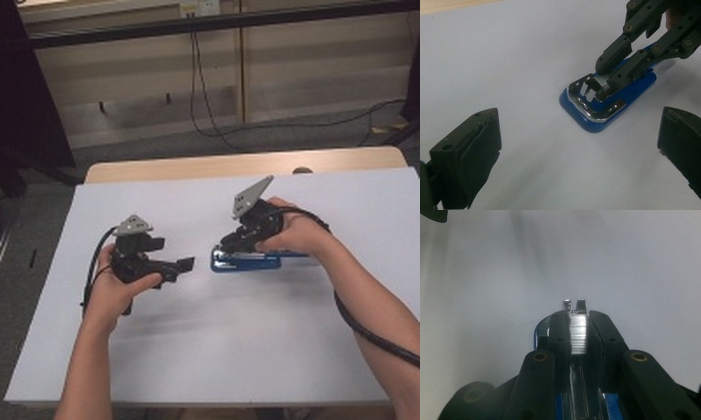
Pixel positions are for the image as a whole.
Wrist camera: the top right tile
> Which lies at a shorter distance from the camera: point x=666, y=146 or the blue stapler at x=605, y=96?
Point x=666, y=146 is nearer.
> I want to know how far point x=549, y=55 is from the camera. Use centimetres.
About 25.0 centimetres from the camera.
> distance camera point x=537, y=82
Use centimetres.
About 21.7 centimetres.
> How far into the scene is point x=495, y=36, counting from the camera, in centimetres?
Depth: 25.3 centimetres.
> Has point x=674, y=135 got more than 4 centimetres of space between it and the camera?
yes
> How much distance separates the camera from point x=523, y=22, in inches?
That's 11.2 inches.
